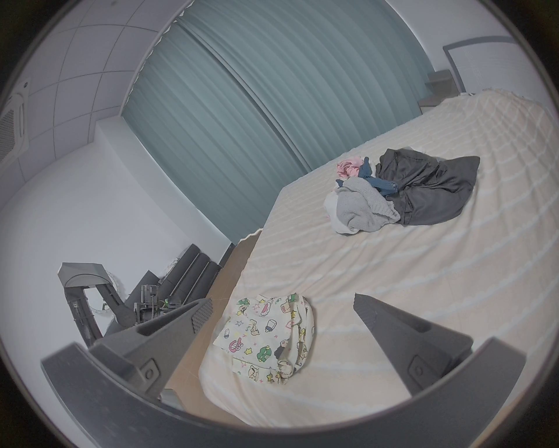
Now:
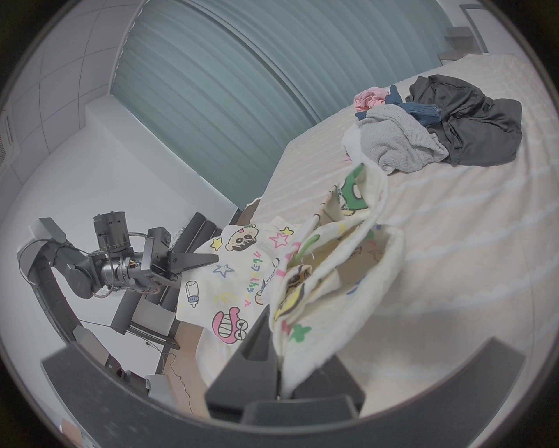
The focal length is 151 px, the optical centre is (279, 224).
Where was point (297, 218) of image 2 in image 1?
[288, 263]
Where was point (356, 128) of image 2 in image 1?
[334, 194]
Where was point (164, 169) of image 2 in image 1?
[164, 199]
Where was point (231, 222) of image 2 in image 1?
[223, 256]
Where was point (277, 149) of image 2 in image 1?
[271, 191]
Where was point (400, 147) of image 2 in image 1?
[363, 214]
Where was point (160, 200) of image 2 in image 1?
[158, 229]
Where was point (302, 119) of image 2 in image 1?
[294, 166]
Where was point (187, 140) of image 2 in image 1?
[188, 175]
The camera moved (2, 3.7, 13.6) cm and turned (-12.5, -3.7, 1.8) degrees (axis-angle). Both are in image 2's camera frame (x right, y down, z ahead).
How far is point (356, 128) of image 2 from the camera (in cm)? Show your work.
In image 1: (334, 194)
Lens distortion: too large to triangulate
Depth by eye ~ 35.3 cm
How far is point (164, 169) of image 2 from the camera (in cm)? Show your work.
In image 1: (164, 199)
Lens distortion: too large to triangulate
Depth by eye ~ 155.6 cm
